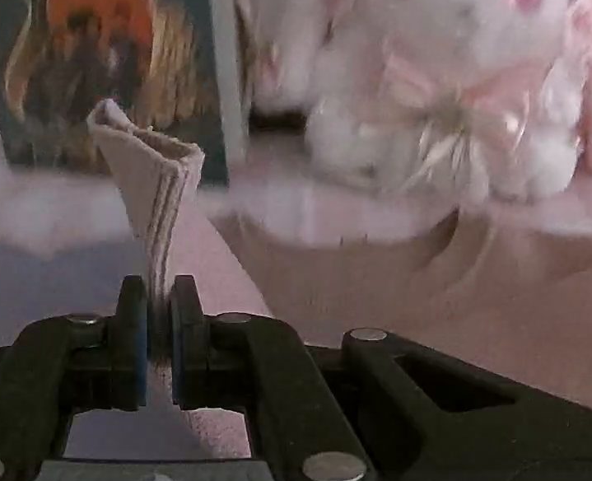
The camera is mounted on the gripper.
- Can you tell how far the spot at (551, 226) is from the camera? Report lengths in cm. Number only.
= 31.9
- how far away is the spot at (437, 63) from the camera in this shot
Report lengths in cm. Number only.
= 29.1
- From where this photo was taken, how far away is the spot at (266, 416)? Report lengths in cm. Number only.
= 7.2
- Which is farther away in this picture, the spot at (587, 299) or the spot at (20, 87)?
= spot at (20, 87)
- Estimate the camera's range to the spot at (11, 72). Report lengths in cm. Number only.
= 34.6
- Camera distance of the spot at (440, 124)? Report lengths in cm. Number only.
= 31.0
